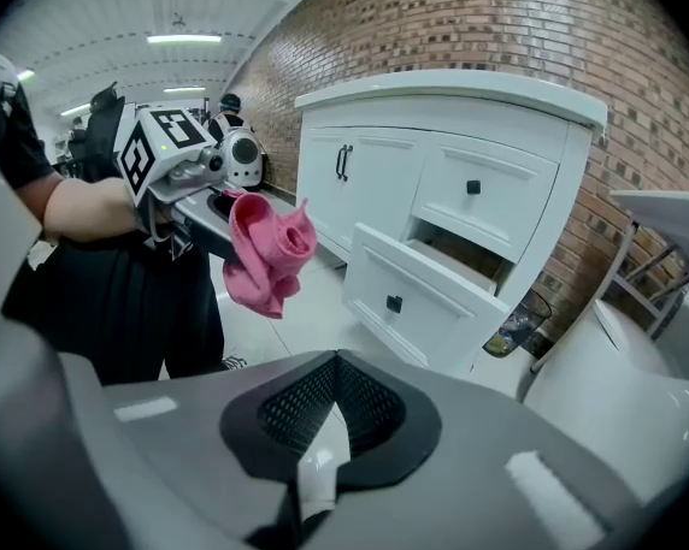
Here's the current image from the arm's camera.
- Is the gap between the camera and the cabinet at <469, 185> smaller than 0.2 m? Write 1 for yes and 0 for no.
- 0
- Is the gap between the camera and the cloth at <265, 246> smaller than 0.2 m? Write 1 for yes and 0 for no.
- 1
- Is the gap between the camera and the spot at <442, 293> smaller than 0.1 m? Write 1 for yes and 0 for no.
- 0
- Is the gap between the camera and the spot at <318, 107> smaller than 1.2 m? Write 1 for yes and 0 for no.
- 1
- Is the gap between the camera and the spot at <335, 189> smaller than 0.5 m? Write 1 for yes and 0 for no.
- 0
